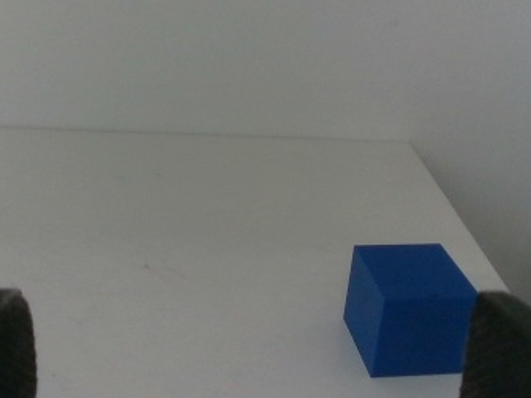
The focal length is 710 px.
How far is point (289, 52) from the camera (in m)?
0.64
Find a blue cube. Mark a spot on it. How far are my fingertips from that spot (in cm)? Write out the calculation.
Where the fingertips would meet: at (256, 335), depth: about 11.9 cm
Blue cube: at (411, 294), depth: about 35.8 cm
Forward = object depth - fingertip depth = 35.8 - 11.9 = 23.9 cm
Right of the fingertips: about 9.1 cm
Down from the fingertips: about 4.3 cm
Distance = sqrt(forward^2 + right^2 + down^2) = sqrt(23.9^2 + 9.1^2 + 4.3^2) = 25.9 cm
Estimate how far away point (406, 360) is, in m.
0.37
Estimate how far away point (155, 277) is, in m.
0.45
